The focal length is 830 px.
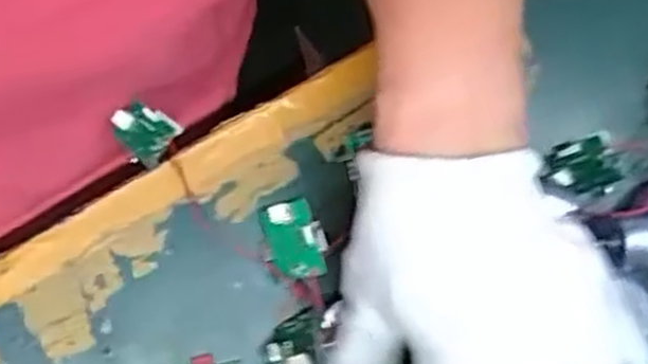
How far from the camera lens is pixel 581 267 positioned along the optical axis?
0.984ft

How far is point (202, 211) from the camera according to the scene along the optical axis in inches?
13.28

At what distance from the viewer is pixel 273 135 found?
1.133 feet

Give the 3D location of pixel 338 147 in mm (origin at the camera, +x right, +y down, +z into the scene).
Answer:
(4, -14, 350)

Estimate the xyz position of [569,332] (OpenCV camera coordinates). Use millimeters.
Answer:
(75, 48, 293)

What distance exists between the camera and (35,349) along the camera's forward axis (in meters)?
0.31

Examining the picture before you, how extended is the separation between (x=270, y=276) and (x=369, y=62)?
0.316 ft

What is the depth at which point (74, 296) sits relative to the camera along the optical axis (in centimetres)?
32.1

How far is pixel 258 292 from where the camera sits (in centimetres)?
33.9

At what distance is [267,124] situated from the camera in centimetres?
34.6

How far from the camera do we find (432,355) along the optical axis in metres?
0.28

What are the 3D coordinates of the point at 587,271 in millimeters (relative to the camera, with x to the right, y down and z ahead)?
(83, 29, 300)

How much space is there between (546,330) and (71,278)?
0.17m

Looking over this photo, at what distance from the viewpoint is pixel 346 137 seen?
349mm
